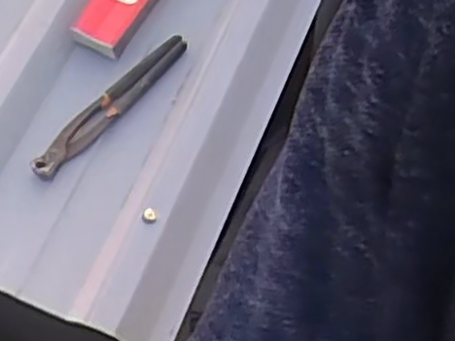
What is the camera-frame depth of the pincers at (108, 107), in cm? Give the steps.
Edge pixels: (35, 175), (181, 37)
Real size parallel to the image plane ≈ 22.1 cm
Apparent size = √((181 - 35)² + (175 - 37)²) = 201 px
Focal length ≈ 760 px
Depth = focal length × real size / apparent size = 760 × 22.1 / 201 = 83.6 cm
